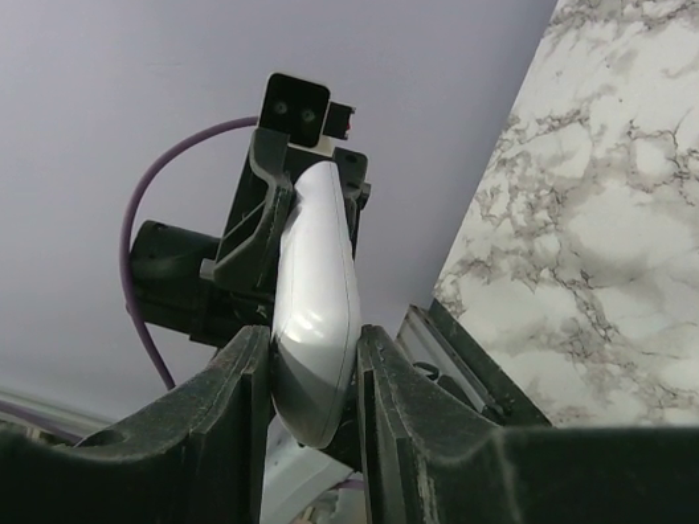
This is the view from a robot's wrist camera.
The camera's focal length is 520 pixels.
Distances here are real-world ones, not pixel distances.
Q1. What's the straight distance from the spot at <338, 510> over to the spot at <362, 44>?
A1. 24.4 inches

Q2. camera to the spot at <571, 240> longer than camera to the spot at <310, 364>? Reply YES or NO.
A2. YES

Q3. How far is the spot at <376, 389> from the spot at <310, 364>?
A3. 1.5 inches

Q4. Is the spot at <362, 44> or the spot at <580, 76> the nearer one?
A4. The spot at <580, 76>

